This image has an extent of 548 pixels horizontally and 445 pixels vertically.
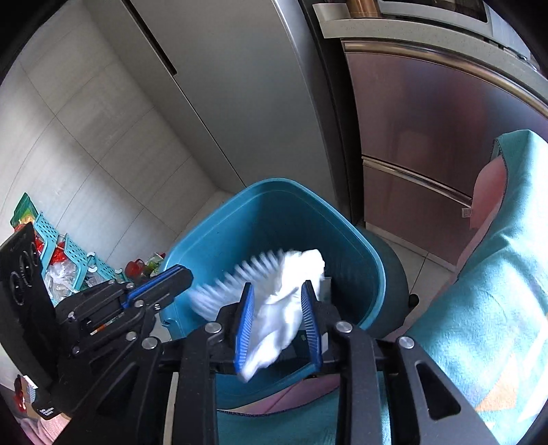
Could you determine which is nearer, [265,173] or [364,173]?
[364,173]

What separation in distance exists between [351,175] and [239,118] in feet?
1.296

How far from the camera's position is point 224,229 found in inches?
10.46

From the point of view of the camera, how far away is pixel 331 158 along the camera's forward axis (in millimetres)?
518

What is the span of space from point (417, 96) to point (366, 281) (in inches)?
15.60

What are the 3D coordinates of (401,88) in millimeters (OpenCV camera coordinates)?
(256, -304, 289)

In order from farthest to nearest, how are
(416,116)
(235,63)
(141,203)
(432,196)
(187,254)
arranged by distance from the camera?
(141,203) → (432,196) → (235,63) → (416,116) → (187,254)

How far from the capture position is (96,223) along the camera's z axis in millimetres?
788

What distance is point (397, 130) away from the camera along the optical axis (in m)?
0.391

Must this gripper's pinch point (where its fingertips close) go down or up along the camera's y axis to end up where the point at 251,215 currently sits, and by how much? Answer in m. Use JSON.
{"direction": "up", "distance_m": 0.066}

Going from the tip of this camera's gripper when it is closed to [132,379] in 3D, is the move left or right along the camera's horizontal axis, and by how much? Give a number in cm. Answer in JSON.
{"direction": "left", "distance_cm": 5.3}

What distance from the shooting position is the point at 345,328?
0.076 metres

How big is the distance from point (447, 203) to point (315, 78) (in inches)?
17.90

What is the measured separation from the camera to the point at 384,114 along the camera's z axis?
38.1 cm

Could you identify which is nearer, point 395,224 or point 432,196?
point 432,196

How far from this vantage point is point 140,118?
0.761 metres

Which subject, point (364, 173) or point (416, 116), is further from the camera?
point (364, 173)

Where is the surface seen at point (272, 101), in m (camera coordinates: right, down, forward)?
(-0.009, -0.334, 0.440)

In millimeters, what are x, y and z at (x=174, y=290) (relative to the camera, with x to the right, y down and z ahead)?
(-75, 39, 140)

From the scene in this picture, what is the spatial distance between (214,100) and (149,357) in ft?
2.319

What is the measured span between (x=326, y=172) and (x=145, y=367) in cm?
58.6

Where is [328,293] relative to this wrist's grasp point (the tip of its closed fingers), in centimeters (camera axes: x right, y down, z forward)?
(6.4, 3.4, 12.1)

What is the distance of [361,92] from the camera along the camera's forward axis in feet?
1.203

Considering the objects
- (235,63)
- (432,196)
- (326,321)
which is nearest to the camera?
(326,321)

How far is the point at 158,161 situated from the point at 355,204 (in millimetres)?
990

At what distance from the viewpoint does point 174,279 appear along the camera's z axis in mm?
141

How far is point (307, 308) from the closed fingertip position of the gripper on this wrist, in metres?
0.031
